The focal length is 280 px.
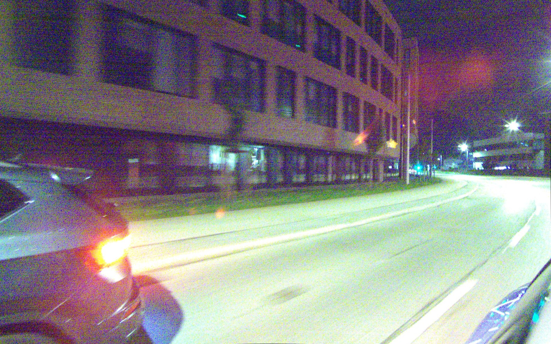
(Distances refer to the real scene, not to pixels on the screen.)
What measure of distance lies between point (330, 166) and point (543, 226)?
17.2 m

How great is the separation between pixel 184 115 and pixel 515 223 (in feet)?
40.2

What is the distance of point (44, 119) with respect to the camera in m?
10.7

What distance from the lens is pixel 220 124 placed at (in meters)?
13.9

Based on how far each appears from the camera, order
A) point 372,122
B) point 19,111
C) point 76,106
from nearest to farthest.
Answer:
1. point 19,111
2. point 76,106
3. point 372,122

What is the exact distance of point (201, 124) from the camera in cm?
1318

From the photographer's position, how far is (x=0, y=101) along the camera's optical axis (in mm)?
8799

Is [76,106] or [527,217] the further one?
[76,106]

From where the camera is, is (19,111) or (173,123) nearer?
(19,111)

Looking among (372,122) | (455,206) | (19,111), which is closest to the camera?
(19,111)

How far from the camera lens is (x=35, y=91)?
30.6 feet

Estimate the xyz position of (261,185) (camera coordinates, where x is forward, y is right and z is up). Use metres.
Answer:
(18.22, -0.63, -1.06)

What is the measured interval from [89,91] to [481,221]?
1350cm

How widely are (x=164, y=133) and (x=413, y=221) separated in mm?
11291

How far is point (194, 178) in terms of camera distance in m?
21.5

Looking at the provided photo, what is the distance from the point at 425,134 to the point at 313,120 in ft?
56.2

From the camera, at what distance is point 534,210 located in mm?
10523

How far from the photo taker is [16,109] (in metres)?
9.02

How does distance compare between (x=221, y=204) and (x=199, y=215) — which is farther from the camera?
(x=221, y=204)

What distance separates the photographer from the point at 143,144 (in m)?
14.8

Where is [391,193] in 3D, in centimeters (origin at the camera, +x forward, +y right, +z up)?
(1620, 679, -135)

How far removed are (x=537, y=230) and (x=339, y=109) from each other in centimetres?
1504

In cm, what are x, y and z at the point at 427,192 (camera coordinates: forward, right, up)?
(1668, 910, -135)
